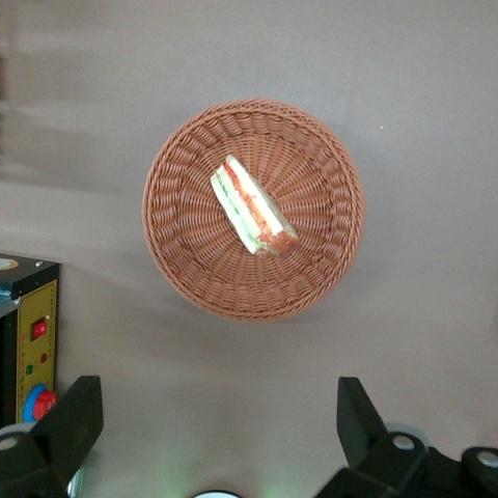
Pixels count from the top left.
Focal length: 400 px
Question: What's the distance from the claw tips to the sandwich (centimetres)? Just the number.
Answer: 33.6

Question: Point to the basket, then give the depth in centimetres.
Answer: (183, 254), 58.1 cm

